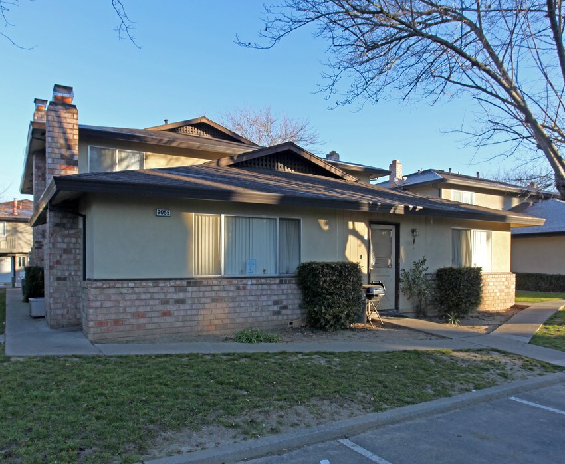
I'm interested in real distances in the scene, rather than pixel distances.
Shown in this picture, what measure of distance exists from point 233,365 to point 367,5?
7.78 metres

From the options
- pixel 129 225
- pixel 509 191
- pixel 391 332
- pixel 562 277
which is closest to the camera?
pixel 129 225

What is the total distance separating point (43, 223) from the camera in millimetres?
12678

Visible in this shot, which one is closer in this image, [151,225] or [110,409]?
[110,409]

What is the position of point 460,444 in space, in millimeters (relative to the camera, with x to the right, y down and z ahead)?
(1800, 2142, 4620)

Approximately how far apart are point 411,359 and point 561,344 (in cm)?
391

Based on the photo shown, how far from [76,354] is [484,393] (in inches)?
233

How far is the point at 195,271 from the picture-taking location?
918cm

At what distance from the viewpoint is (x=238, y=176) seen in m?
11.4

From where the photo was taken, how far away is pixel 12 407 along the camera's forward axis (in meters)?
4.74

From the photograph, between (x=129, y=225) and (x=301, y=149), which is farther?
(x=301, y=149)

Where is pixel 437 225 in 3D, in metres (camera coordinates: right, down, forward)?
(4.37, -0.20, 12.91)

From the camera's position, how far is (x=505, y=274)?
14572mm

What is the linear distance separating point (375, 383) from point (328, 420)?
146 cm

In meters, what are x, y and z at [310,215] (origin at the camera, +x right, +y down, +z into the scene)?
(0.65, -0.37, 10.51)

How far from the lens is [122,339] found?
8.21 metres

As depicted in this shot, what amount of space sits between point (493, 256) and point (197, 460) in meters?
12.9

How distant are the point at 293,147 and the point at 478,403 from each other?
32.0 feet

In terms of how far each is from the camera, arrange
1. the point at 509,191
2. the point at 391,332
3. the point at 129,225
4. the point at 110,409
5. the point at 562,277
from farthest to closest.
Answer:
1. the point at 509,191
2. the point at 562,277
3. the point at 391,332
4. the point at 129,225
5. the point at 110,409

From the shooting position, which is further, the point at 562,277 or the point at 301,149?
the point at 562,277

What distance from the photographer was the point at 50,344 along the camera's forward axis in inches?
304

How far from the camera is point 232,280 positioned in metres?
9.37

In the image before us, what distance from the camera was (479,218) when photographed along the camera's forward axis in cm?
1290
